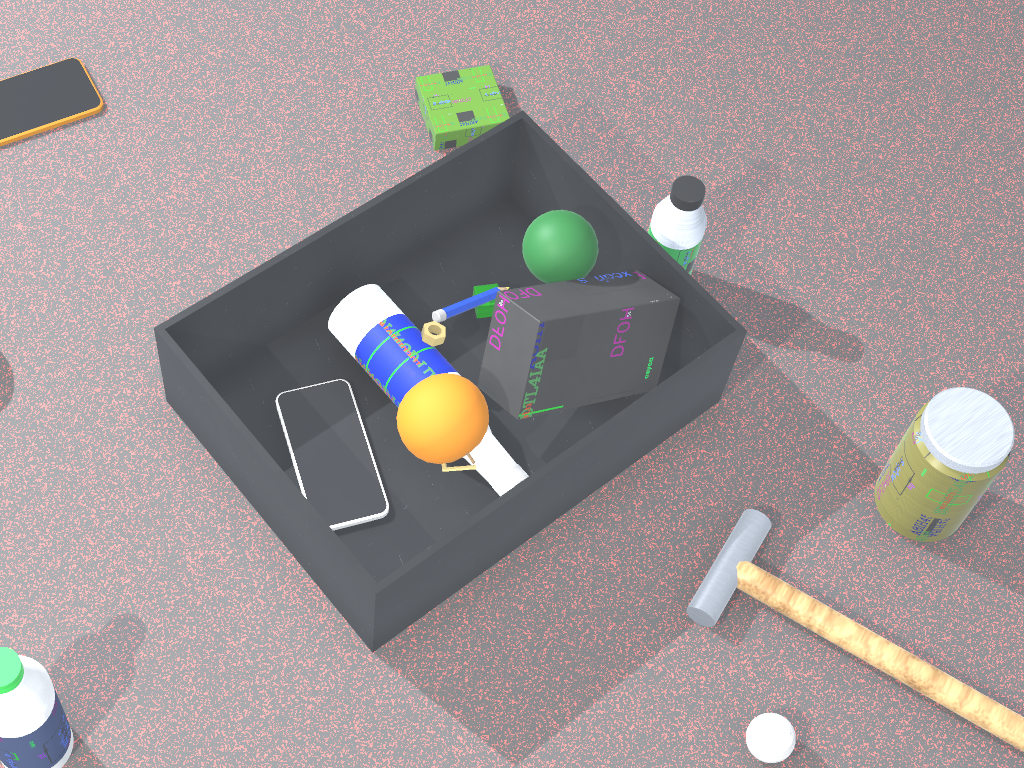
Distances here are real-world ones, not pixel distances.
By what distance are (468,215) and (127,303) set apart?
0.331 meters

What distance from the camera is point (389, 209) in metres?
1.458

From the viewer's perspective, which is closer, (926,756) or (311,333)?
(926,756)

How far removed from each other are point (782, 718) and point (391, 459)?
40.1 centimetres

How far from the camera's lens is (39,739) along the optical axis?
1206mm

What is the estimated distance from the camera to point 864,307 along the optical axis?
1.575 meters

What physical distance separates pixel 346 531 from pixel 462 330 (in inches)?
9.10

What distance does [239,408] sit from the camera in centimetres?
145.2

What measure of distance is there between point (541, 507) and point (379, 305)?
0.779 feet

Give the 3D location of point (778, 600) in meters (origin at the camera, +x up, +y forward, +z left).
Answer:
(-0.183, 1.383, -0.225)

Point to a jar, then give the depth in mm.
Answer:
[944, 464], 1341 mm

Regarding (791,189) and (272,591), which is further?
(791,189)

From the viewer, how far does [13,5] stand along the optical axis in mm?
1671

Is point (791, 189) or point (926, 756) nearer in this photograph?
point (926, 756)

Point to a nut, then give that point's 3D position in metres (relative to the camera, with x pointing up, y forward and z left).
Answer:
[435, 330], at (0.047, 1.448, 0.068)

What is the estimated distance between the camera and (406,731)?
51.86 inches

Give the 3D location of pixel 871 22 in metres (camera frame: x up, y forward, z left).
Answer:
(0.391, 1.770, -0.389)

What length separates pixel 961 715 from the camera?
4.453ft

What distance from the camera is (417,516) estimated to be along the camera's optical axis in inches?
55.64
